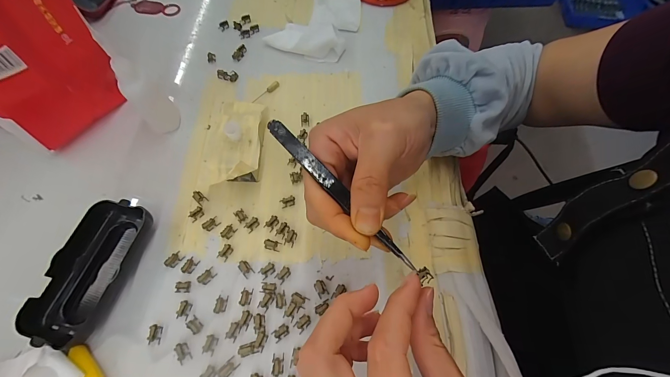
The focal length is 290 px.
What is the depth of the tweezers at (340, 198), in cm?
17.9
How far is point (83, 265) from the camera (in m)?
0.23
